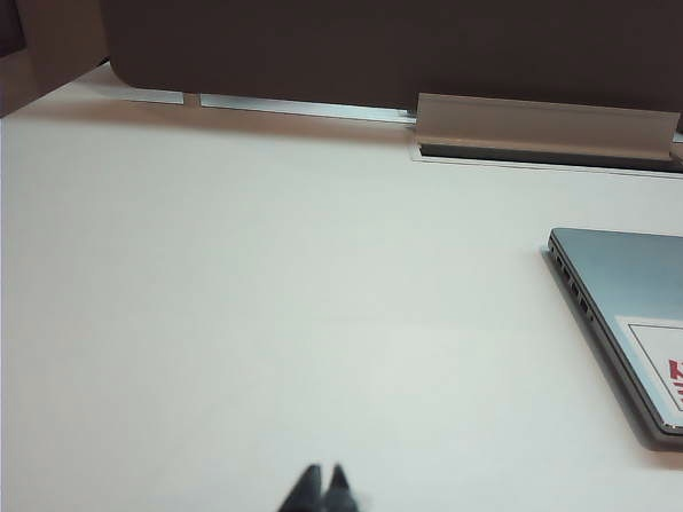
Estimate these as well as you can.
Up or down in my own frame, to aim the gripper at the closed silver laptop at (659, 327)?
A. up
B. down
B.
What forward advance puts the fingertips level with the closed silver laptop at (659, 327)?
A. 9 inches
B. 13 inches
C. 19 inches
A.
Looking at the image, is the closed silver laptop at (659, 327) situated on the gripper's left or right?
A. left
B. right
B.
